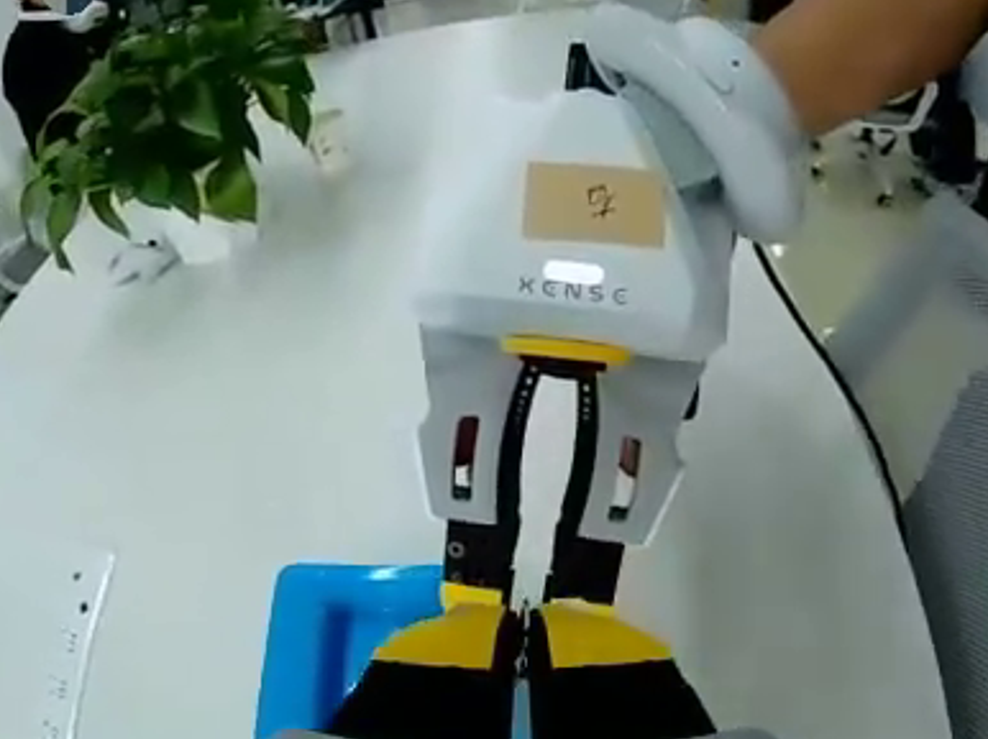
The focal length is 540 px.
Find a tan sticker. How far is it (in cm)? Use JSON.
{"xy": [613, 205], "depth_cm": 9.4}
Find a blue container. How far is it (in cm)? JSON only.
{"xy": [334, 614], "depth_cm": 28.5}
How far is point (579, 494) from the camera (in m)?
0.165
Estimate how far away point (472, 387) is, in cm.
16.3
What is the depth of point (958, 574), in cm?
24.4
